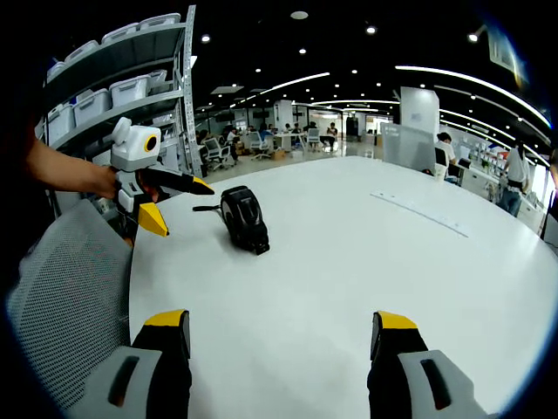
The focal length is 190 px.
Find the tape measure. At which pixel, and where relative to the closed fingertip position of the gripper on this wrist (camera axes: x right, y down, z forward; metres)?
(244,217), offset (-0.057, -0.068, 0.135)

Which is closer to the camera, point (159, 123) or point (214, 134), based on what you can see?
point (159, 123)

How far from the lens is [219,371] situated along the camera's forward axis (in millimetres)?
118

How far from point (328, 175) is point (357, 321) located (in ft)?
1.804

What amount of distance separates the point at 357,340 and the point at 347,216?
251mm

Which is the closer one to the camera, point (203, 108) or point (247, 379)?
point (247, 379)

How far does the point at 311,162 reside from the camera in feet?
2.718

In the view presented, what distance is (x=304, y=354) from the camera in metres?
0.135

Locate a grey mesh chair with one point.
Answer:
[61,289]

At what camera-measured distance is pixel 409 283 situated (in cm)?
19.0

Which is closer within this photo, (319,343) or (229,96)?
(319,343)

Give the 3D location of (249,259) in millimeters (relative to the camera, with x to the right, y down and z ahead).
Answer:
(-45, 54, 258)

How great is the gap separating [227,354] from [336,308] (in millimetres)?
122

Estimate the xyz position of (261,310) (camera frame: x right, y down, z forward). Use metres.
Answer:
(-0.022, 0.095, 0.182)

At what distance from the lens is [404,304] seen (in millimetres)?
165

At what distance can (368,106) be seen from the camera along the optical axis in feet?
14.978

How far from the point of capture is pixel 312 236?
11.75 inches

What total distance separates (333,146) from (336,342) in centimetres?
539.5

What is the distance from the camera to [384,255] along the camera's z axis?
24.4cm
